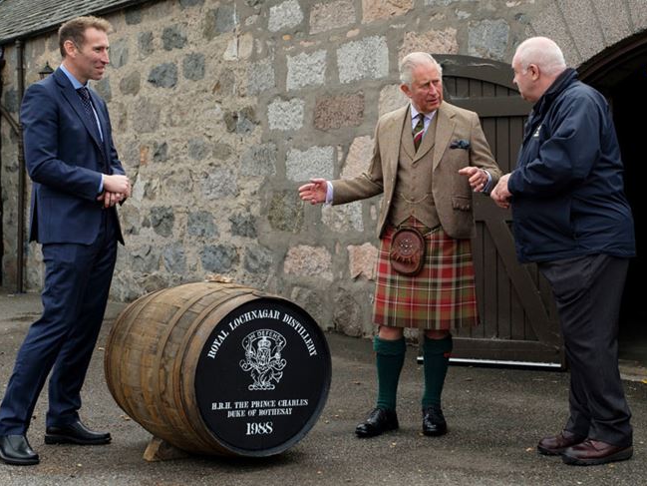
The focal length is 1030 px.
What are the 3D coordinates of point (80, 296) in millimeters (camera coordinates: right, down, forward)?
(-1059, 234, 4500)

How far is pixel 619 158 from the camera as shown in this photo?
176 inches

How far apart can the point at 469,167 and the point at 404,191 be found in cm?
35

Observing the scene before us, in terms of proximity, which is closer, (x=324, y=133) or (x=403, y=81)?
(x=403, y=81)

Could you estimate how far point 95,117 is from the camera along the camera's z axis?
4711 millimetres

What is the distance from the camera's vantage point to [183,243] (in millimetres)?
9643

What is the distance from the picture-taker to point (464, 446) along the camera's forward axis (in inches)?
184

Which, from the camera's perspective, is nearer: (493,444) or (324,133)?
(493,444)

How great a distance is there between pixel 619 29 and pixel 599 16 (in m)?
0.16

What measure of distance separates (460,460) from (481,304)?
245 cm

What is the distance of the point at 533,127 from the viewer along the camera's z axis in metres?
4.51

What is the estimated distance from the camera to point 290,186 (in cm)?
843

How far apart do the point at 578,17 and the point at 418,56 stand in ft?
6.86

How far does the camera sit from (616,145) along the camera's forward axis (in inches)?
173

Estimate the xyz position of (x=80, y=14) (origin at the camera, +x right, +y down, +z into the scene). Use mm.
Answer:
(-2579, -2420, 10959)

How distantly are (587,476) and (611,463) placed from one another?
0.23m

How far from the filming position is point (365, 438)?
482cm

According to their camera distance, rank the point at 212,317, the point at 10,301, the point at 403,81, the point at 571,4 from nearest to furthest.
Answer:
the point at 212,317, the point at 403,81, the point at 571,4, the point at 10,301

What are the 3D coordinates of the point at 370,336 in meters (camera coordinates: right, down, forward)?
(0.35, 0.70, 7.77)

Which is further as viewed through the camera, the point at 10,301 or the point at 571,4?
the point at 10,301

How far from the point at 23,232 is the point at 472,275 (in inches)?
334

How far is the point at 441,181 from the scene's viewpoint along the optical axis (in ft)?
15.8

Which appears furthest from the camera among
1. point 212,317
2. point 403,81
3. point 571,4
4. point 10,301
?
point 10,301
